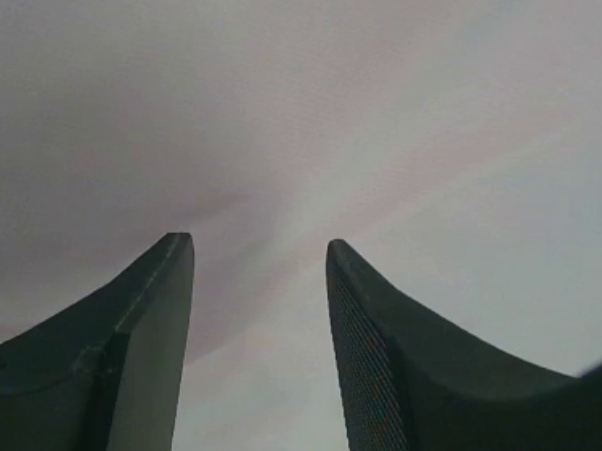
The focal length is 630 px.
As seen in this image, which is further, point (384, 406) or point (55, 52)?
point (55, 52)

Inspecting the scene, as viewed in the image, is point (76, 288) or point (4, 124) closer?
point (4, 124)

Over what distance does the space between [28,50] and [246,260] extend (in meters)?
0.089

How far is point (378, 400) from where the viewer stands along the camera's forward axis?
0.271 feet

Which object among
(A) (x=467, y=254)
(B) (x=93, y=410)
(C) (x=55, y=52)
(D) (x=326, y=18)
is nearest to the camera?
(B) (x=93, y=410)

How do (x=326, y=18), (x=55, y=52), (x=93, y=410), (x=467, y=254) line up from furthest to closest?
(x=467, y=254) → (x=326, y=18) → (x=55, y=52) → (x=93, y=410)

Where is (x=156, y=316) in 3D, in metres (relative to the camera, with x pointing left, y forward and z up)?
(0.024, 0.103, -0.015)

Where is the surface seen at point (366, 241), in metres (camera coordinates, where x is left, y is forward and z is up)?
(-0.021, 0.209, -0.005)

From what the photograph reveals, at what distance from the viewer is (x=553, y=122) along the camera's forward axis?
211mm

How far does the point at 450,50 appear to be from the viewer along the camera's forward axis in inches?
7.14

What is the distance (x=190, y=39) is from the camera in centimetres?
15.2

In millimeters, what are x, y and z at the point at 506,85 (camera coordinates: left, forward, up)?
(-63, 196, 43)

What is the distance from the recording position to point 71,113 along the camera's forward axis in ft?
0.495

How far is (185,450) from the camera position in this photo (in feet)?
0.758

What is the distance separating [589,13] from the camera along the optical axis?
0.631 feet

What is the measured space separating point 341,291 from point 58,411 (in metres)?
0.069

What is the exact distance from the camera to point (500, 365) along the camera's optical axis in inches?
3.07

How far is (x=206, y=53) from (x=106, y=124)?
0.031 m

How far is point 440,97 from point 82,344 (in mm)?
139

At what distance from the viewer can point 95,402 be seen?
6.8 centimetres

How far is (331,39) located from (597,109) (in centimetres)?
10.5

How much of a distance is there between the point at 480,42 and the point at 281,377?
0.131 meters

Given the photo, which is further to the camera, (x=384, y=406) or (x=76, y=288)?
(x=76, y=288)
